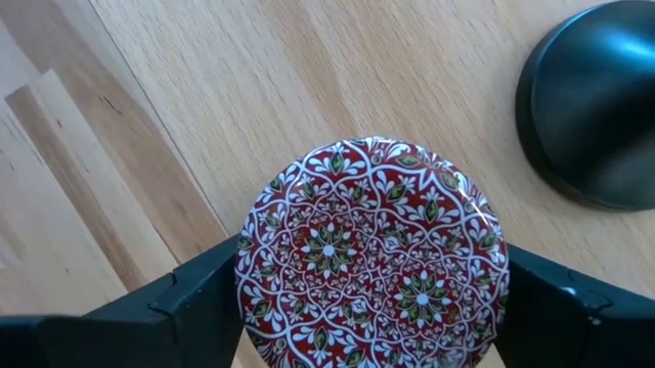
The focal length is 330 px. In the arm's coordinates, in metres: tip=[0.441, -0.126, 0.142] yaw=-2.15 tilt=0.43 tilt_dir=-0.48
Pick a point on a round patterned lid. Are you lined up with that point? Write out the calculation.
Round patterned lid: pixel (372, 266)
Spot straight below the gripper: (366, 240)
Gap right in the picture ≈ -0.001 m
Gap up in the picture ≈ -0.003 m
Picture right, in the arm's axes = (cos(yaw), sin(yaw)) = (cos(-2.15), sin(-2.15)) = (-0.547, -0.837)
Picture up, in the arm's axes = (-sin(yaw), cos(yaw)) = (0.837, -0.547)
Move = gap right × picture right + gap up × picture up = -0.001 × (-0.547, -0.837) + (-0.003) × (0.837, -0.547) = (-0.002, 0.002) m
New position = tip + move = (0.441, -0.126) + (-0.002, 0.002) = (0.439, -0.124) m
Distance to move = √((-0.002)² + 0.002²) = 0.003 m
Lined up (within 0.02 m)? 0.003 < 0.02, so yes
